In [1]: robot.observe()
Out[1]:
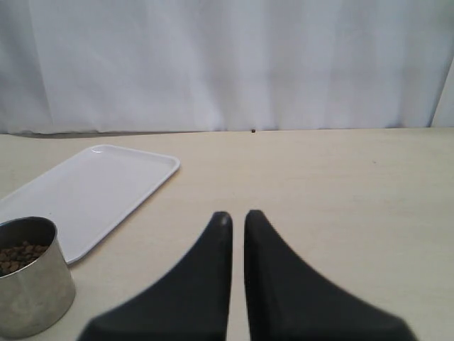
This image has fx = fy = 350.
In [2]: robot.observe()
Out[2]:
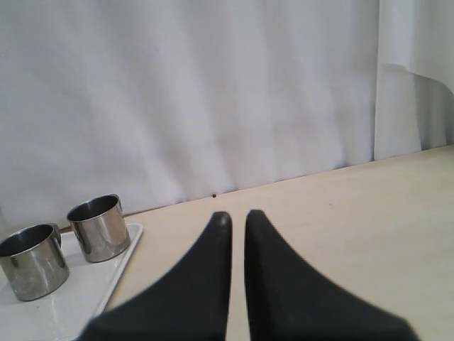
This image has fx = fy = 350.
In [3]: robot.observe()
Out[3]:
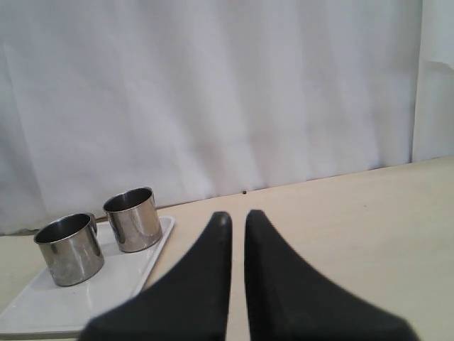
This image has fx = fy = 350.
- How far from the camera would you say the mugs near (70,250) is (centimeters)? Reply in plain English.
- Relative to the camera, the mugs near (70,250) sit at a depth of 53 centimetres.
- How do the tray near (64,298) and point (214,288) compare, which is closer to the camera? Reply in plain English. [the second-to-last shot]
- Looking at the tray near (64,298) and point (214,288), what sits nearer the lens is point (214,288).
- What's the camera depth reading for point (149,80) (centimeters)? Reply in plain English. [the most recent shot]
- The camera sees point (149,80) at a depth of 65 centimetres.
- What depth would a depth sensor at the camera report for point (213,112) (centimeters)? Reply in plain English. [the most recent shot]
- The depth of point (213,112) is 68 centimetres.
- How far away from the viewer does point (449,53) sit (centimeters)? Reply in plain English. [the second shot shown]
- The scene depth at point (449,53) is 63 centimetres.
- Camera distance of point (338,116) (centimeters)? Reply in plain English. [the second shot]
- Point (338,116) appears at a camera distance of 72 centimetres.
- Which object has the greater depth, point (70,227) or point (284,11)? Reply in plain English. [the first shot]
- Between point (70,227) and point (284,11), the greater distance from the camera belongs to point (284,11).
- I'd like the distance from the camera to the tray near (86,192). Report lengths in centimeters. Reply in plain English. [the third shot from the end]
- Seen from the camera, the tray near (86,192) lies at a depth of 53 centimetres.
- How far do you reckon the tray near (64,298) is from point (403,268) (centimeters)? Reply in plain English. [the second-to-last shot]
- Going straight from the tray near (64,298) to point (403,268) covers 47 centimetres.
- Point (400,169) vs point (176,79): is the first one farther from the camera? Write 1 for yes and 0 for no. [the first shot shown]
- 0
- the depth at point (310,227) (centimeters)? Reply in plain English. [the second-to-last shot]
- Point (310,227) is at a depth of 56 centimetres.
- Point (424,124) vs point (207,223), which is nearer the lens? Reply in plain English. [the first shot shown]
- Of point (424,124) and point (207,223), the lower depth value goes to point (207,223).
